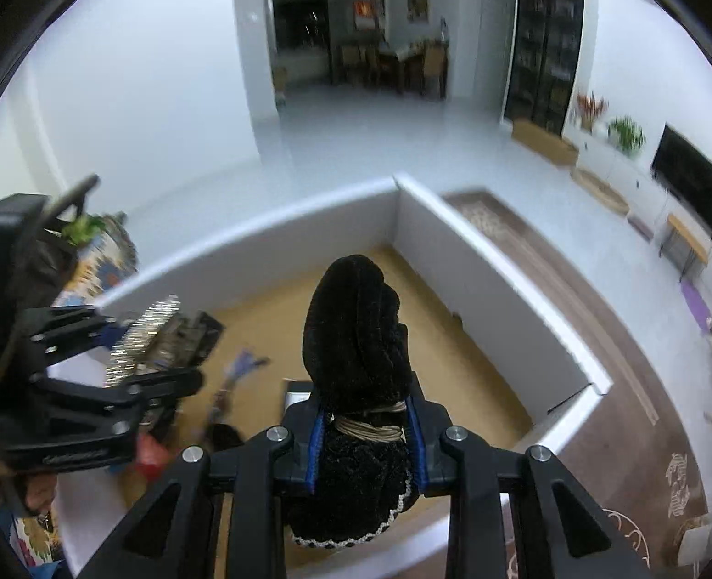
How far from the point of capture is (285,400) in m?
0.245

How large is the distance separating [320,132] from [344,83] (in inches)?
94.96

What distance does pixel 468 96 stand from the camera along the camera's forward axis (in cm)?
320.5

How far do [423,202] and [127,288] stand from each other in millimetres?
318

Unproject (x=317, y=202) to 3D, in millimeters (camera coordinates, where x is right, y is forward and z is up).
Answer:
(-39, 278, 89)

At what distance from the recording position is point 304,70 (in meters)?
3.372

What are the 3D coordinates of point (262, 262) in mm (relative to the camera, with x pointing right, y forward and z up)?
(-99, 287, 30)

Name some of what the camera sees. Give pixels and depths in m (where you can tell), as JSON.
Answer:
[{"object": "patterned rug", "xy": [635, 452]}, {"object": "sparkly bow", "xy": [144, 328]}, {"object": "black bow", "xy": [355, 332], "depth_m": 0.092}]

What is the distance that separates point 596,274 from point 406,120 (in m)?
2.249

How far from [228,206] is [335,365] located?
65.26 inches

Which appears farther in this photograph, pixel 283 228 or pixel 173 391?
pixel 283 228

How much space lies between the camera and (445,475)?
60 millimetres

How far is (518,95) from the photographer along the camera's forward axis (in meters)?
2.194

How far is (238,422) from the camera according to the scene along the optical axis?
0.758 feet

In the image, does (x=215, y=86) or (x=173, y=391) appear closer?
(x=173, y=391)

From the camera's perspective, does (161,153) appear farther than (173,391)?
Yes

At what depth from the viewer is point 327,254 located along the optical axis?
0.324 metres

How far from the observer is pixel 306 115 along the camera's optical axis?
8.720ft
